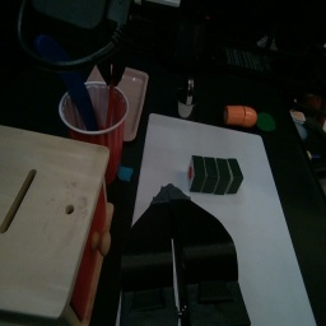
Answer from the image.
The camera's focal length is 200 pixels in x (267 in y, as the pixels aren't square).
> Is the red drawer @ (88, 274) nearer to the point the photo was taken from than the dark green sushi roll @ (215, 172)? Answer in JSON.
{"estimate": true}
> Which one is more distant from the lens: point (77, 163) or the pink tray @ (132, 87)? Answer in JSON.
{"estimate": "pink tray @ (132, 87)"}
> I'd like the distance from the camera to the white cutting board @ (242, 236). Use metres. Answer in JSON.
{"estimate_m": 0.316}
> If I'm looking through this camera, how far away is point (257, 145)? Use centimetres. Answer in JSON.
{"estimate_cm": 43.7}
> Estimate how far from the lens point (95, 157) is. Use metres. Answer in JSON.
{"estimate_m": 0.232}
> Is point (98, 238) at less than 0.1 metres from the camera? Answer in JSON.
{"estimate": false}
